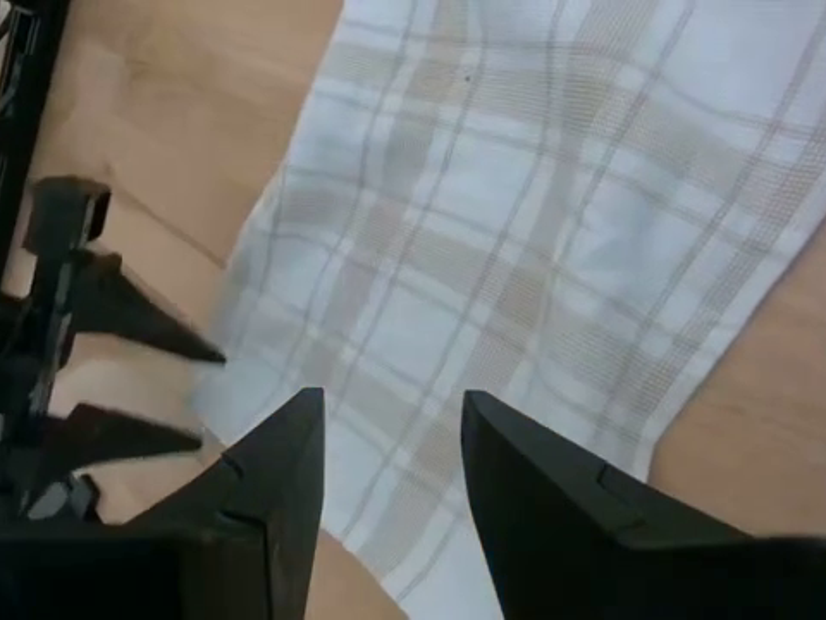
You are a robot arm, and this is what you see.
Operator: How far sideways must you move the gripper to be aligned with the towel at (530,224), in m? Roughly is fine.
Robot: With respect to the gripper tips, the lateral displacement of the towel at (530,224) is 0.06 meters right.
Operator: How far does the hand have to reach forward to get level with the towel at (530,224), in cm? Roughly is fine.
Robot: Counting only the direction the gripper points, the towel at (530,224) is ahead of the jaw tips by 12 centimeters.
